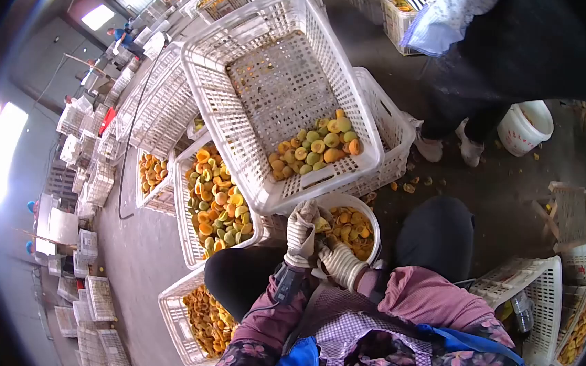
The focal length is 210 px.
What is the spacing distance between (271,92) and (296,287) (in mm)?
620

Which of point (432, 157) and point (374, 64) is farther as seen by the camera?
point (374, 64)

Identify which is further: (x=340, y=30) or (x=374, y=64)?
(x=340, y=30)

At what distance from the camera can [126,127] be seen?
0.67m

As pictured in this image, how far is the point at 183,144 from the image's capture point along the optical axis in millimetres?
1060

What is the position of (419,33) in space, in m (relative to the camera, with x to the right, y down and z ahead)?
(0.148, -0.185, 0.172)

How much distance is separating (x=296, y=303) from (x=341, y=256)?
0.420 feet

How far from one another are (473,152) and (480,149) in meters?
0.03

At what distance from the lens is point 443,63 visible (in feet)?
1.01

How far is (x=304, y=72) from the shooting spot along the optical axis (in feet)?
2.20

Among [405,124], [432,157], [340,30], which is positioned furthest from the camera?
[340,30]

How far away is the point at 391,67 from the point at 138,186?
155.1 cm

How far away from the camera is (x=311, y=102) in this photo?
708 millimetres

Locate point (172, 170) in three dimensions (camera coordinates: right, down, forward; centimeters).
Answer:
(-56.1, -6.1, 87.0)

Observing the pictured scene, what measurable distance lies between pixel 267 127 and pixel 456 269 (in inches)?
27.89

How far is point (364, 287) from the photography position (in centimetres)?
31.7

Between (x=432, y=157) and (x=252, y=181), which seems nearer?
(x=252, y=181)

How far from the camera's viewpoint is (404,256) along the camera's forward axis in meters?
0.34

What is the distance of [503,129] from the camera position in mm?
517

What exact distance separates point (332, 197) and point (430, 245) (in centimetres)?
35.6

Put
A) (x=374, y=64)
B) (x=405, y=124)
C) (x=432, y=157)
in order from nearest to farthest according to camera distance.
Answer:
(x=405, y=124), (x=432, y=157), (x=374, y=64)

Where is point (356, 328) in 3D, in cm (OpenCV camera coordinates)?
(11.3, 26.7, 30.7)

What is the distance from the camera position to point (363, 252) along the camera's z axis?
26.28 inches
